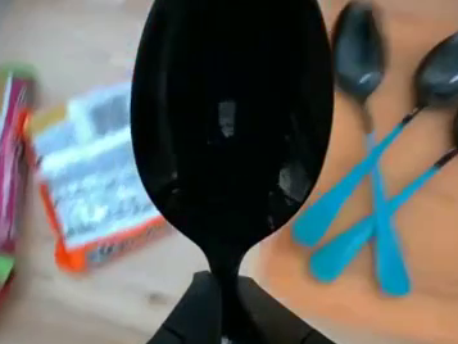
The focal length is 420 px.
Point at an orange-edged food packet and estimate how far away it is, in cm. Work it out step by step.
Position in the image: (105, 220)
Endpoints: (73, 100), (116, 257)
Size in pixels = √((116 - 73)² + (257 - 100)²) = 163 px
True size ≈ 10.6 cm
Depth = focal length · true size / size in pixels = 420 · 10.6 / 163 = 27.3 cm
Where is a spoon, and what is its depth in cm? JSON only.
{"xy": [453, 68], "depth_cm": 27.8}
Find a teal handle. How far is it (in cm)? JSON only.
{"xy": [311, 226], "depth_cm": 28.0}
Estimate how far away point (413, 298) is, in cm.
27.2
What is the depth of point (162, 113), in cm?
9.1
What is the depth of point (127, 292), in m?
0.277
